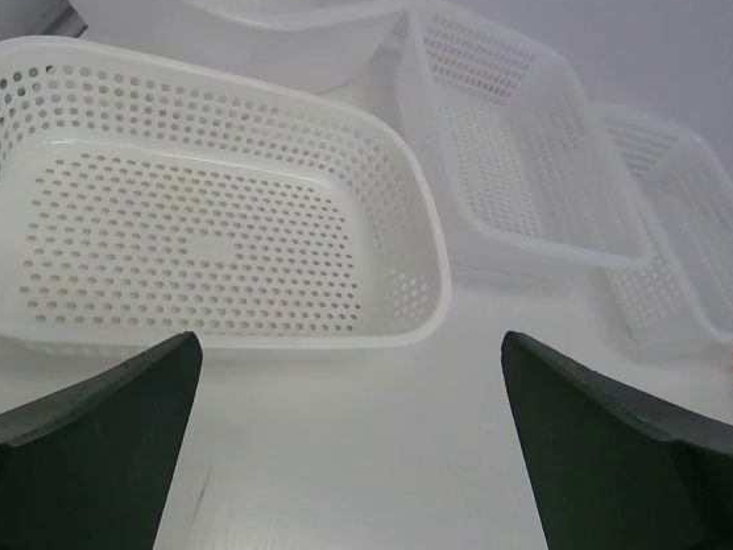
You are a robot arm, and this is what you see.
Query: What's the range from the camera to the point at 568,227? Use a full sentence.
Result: The camera is separated from the point at 568,227 by 65.3 centimeters.
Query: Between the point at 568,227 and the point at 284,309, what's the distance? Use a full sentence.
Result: Measured point to point, the point at 568,227 and the point at 284,309 are 39.8 centimeters apart.
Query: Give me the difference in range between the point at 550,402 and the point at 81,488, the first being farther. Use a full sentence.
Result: From the camera, the point at 550,402 is more distant than the point at 81,488 by 3.0 centimeters.
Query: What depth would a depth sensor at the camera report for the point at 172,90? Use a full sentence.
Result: The distance from the camera to the point at 172,90 comes out to 42.4 centimeters.
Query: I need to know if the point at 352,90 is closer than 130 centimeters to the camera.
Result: yes
